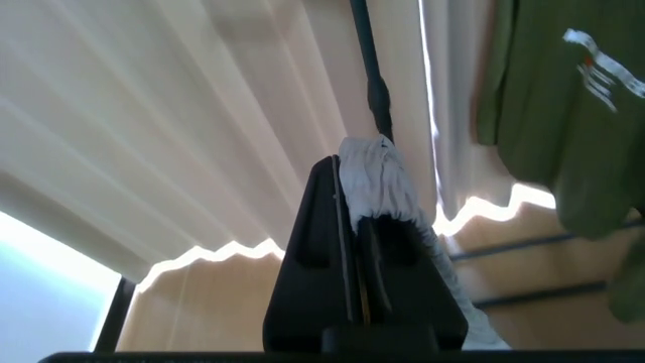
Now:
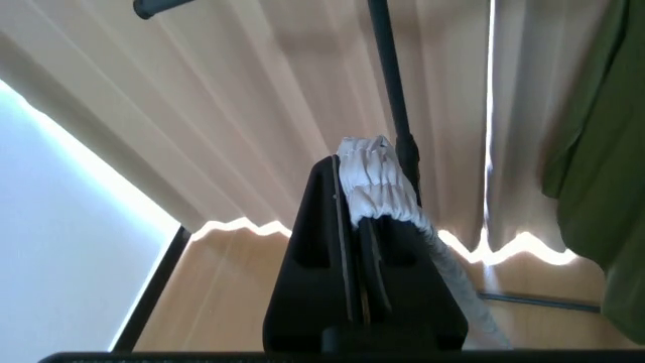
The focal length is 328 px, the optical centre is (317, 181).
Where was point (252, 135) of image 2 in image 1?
[198, 146]
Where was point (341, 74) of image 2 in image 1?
[287, 59]
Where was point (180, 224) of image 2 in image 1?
[121, 275]
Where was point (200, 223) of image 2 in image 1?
[143, 269]
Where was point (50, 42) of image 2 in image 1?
out of view
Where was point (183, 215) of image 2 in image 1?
[123, 264]
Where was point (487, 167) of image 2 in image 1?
[433, 135]
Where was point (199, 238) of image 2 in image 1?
[146, 288]
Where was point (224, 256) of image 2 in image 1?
[180, 299]
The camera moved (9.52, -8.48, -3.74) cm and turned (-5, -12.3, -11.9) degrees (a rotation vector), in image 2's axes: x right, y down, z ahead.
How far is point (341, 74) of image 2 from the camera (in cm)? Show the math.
Same point in image 1: (287, 59)
Lens distortion: small
Corrected for the turn = (287, 59) rotated by (5, 12.3, 11.9) degrees = (388, 27)
Disparity in x = 388 - 341 = 47 px
Pixels from centre = 388 - 317 = 71 px
Depth = (focal length * move right - pixels from centre * move ahead) / disparity = (328 * 9.52 - 71 * (-3.74)) / 47 = (3122.56 - (-265.54)) / 47 = 3388.1 / 47 = 72.1 cm
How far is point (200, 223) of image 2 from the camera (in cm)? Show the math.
Same point in image 1: (143, 269)
Lens distortion: small
Corrected for the turn = (143, 269) rotated by (5, 12.3, 11.9) degrees = (217, 206)
Disparity in x = 217 - 200 = 17 px
Pixels from centre = 217 - 317 = -100 px
Depth = (focal length * move right - pixels from centre * move ahead) / disparity = (328 * 9.52 - (-100) * (-3.74)) / 17 = (3122.56 - 374) / 17 = 2748.56 / 17 = 161.7 cm
